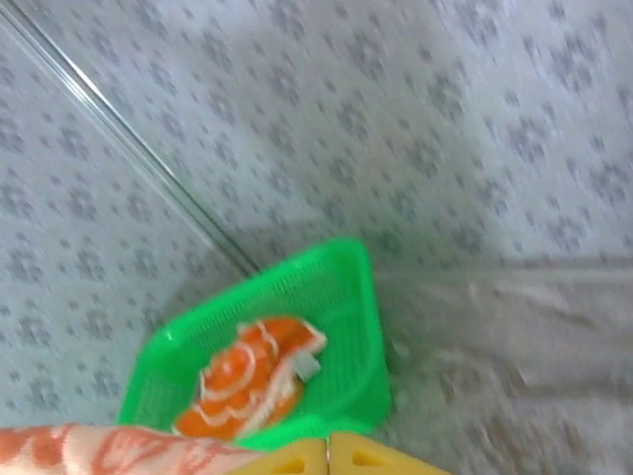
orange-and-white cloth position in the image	(246, 377)
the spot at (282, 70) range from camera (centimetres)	57.9
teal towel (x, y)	Not visible
